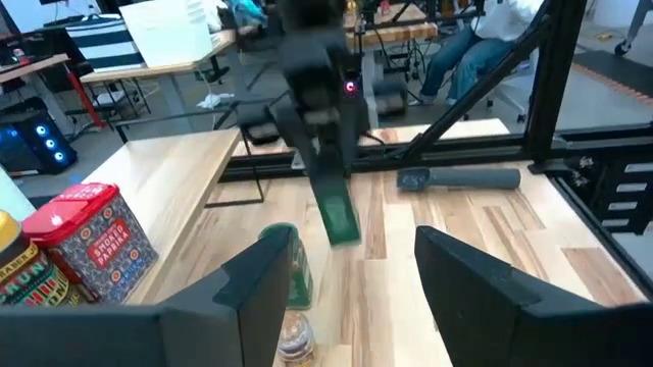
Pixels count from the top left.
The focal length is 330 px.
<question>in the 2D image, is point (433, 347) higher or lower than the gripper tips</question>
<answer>Lower.</answer>
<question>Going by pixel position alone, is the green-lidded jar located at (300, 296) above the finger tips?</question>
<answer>No.</answer>
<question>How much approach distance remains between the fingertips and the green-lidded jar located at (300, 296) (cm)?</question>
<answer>22.5 centimetres.</answer>
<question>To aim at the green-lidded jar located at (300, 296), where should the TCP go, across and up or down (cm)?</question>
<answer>Left 4.4 centimetres / down 19.9 centimetres.</answer>
